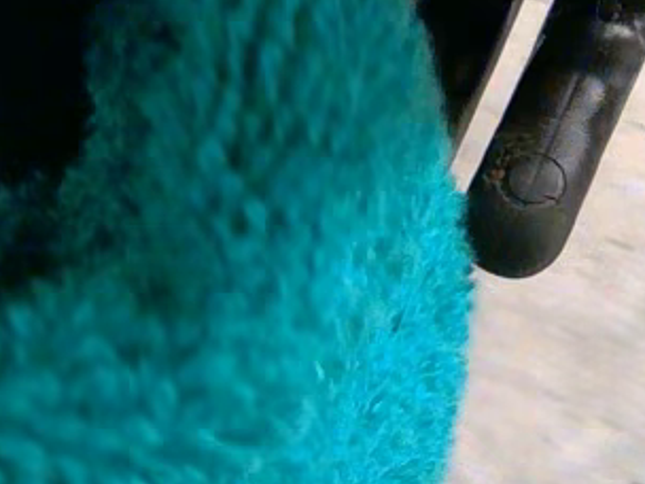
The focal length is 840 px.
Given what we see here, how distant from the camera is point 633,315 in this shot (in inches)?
18.47

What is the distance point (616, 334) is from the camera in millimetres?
468

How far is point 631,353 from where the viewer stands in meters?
0.469

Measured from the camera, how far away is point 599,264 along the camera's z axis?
1.535 ft

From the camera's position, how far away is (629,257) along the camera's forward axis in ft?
1.541

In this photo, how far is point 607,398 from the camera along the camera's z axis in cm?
46.7

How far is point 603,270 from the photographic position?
46.8 cm
